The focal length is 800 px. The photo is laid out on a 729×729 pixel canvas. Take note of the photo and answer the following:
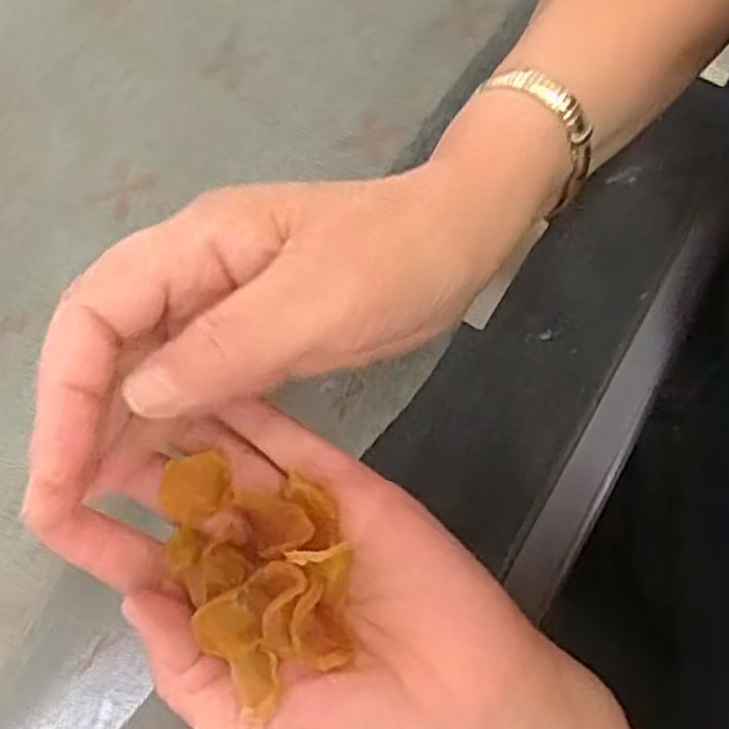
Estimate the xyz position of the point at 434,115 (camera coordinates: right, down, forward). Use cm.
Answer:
(3.5, -12.3, 37.8)

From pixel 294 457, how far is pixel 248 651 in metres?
0.060

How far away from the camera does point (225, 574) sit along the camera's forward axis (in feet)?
0.807

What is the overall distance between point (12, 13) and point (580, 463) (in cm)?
36.6

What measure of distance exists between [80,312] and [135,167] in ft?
0.645

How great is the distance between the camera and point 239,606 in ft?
0.804

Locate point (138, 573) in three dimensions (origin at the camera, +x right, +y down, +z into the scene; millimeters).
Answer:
(-68, 62, 257)

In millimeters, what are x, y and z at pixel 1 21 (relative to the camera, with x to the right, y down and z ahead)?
(-188, -182, 417)

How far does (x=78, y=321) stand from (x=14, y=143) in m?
0.228

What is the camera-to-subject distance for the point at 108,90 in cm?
40.0

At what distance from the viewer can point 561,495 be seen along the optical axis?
32.8 centimetres

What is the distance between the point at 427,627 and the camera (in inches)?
9.19

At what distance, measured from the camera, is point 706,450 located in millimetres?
373

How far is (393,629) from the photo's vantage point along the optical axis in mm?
240

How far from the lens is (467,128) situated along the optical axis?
24.8 cm

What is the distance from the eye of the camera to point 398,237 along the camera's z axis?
0.693ft
